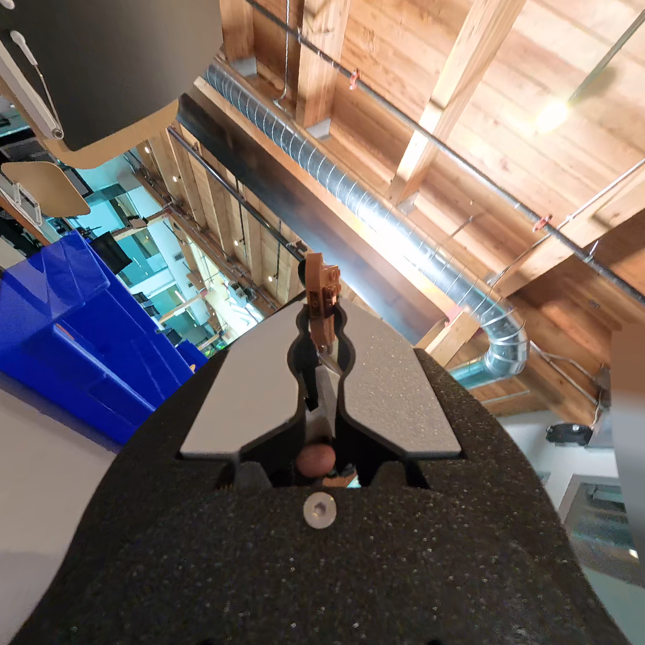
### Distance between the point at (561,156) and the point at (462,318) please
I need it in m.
The distance of the point at (561,156) from the point at (462,318) is about 1.242 meters.

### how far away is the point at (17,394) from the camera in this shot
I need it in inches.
In this image, the depth of the point at (17,394) is roughly 8.7 inches.

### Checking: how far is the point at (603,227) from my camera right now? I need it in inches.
The range from the camera to the point at (603,227) is 62.2 inches.

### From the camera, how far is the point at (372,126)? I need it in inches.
The point at (372,126) has a depth from the camera of 104.3 inches.

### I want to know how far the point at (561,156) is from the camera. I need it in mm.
The depth of the point at (561,156) is 1802 millimeters.

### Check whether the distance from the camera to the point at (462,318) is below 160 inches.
yes

